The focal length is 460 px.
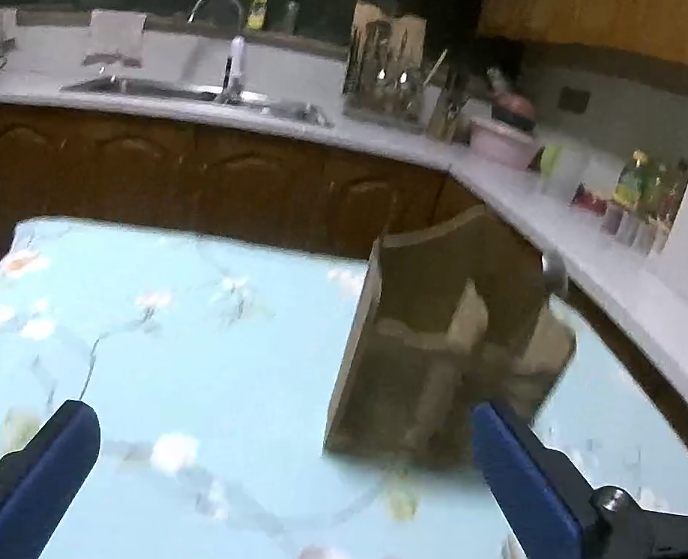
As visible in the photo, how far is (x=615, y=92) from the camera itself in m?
1.30

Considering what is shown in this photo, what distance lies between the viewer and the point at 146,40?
146.2cm

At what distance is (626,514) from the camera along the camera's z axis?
6.6 centimetres

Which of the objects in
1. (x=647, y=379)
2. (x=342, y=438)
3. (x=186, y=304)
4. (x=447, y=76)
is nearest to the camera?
(x=342, y=438)

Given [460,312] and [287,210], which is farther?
[287,210]

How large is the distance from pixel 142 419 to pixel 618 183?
1378 mm

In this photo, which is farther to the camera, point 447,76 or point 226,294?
point 447,76

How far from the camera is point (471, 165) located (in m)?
1.37

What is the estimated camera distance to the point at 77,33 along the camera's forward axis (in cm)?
138.8

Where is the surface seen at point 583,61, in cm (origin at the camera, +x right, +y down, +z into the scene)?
(92.9, -80.0, 143.4)

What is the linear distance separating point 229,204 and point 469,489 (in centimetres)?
109.8

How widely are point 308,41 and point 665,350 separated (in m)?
1.55

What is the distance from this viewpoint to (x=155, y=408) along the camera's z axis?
0.31m

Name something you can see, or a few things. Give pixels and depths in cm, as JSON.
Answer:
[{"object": "flowered tabletop", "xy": [183, 348], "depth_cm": 38.2}]

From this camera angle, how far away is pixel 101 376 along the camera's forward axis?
0.32 m

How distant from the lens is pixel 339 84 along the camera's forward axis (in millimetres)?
1660

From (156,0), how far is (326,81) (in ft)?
2.57

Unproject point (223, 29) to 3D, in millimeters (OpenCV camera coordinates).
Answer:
(-422, -931, 1497)
